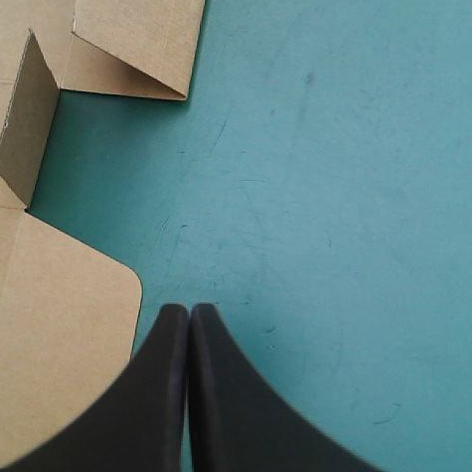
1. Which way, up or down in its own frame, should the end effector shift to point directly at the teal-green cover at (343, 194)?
down
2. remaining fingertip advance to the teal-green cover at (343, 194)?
22.5 centimeters
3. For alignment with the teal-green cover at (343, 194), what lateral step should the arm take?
right by 11.1 centimeters
